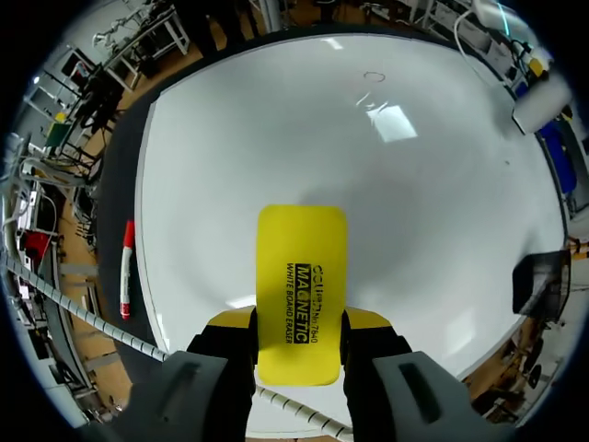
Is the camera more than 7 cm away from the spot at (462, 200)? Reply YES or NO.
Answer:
YES.
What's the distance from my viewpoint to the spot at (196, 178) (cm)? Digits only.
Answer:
19.3
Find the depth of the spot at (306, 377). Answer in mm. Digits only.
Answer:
82
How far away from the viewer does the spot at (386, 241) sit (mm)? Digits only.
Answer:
163
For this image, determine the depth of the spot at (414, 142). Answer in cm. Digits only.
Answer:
17.7
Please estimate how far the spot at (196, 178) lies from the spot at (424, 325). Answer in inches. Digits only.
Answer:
11.4
